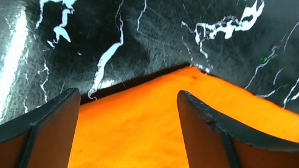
Which way should the end effector shift to line up with the orange t-shirt seen at (143, 149), left or right?
A: right B: left
A
